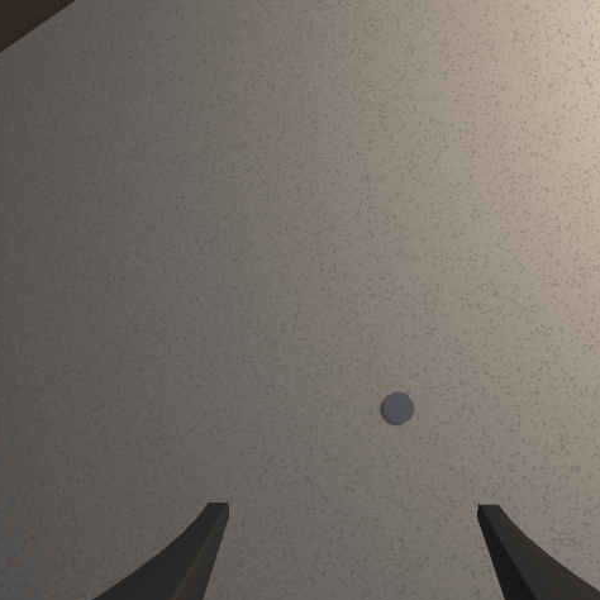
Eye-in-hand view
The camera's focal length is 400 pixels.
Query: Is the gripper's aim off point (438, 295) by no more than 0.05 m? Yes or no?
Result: no
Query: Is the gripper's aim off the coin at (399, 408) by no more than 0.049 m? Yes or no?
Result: no
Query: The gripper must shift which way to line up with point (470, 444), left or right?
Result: Right, no doubt.
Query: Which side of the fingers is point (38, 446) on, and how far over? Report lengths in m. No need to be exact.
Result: 0.30 m to the left, roughly.
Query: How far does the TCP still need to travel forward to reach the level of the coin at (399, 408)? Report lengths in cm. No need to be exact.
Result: Close to 19 cm.
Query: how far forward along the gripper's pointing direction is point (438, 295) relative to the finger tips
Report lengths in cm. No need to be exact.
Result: Around 22 cm forward.
